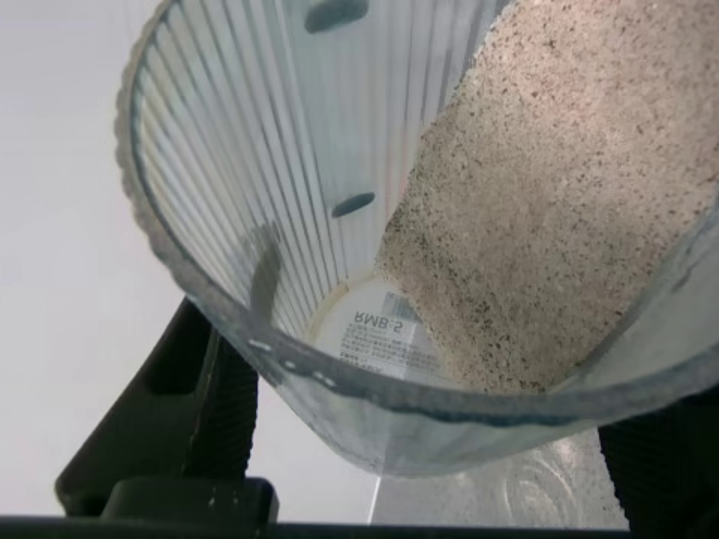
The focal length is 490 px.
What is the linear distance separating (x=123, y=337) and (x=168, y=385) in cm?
38.0

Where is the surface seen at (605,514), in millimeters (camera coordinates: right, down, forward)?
(160, 158, 306)

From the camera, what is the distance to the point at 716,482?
0.224 feet

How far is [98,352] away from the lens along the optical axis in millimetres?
423

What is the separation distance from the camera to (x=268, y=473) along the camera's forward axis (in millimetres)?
610

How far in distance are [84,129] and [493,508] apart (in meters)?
0.443

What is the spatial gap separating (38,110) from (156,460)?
1.059ft

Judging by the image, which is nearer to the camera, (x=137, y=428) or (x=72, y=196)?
(x=137, y=428)

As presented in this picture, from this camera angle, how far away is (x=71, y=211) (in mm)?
353

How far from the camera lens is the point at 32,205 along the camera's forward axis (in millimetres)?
342

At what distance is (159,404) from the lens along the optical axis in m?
0.077

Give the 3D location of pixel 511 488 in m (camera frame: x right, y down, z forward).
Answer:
(0.128, 0.184, 0.400)

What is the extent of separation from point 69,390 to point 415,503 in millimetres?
401

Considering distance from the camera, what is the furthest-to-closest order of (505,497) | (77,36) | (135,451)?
(505,497), (77,36), (135,451)

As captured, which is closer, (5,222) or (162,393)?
(162,393)

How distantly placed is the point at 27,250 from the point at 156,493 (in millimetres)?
370

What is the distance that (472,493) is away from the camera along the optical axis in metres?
0.458

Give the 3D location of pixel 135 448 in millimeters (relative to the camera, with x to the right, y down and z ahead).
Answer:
(-33, 26, 72)

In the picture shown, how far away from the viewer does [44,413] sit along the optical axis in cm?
44.4

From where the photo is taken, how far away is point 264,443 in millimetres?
576

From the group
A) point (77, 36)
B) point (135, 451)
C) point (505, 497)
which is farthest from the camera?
point (505, 497)
